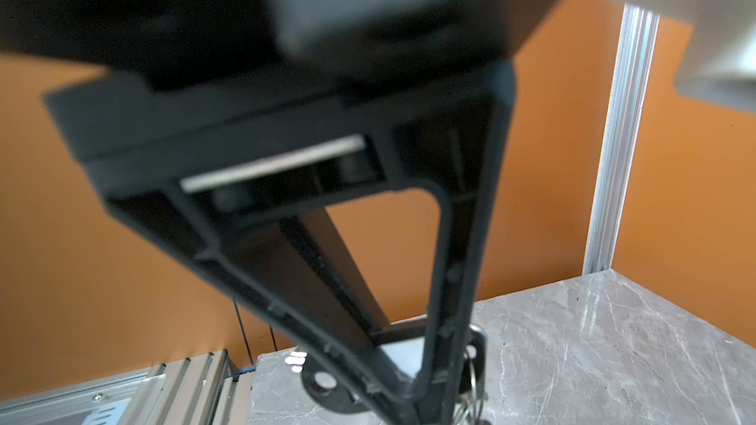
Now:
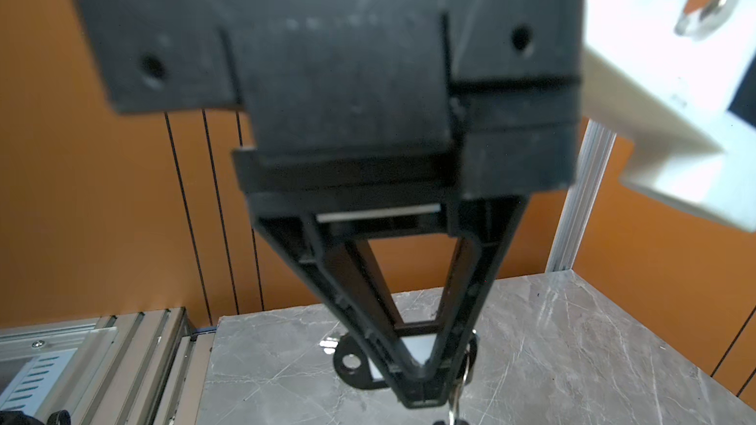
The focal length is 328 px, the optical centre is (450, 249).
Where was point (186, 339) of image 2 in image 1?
[228, 380]
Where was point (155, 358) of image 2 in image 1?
[200, 401]
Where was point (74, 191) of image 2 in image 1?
[120, 249]
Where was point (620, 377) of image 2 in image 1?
[682, 378]
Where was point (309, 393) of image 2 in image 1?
[347, 423]
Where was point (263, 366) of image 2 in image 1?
[301, 400]
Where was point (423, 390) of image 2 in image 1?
moved
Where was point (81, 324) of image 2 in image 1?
[135, 374]
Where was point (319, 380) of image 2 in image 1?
hidden
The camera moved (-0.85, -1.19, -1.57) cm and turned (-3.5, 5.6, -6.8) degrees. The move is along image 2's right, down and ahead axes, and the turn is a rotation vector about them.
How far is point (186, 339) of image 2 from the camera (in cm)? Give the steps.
Match in image 1: (228, 380)
Lens distortion: small, but non-square pixels can throw off triangulation
Depth ≈ 46.0 cm
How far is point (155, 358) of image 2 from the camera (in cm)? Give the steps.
Match in image 1: (200, 401)
Lens distortion: small, but non-square pixels can throw off triangulation
Depth ≈ 40.7 cm
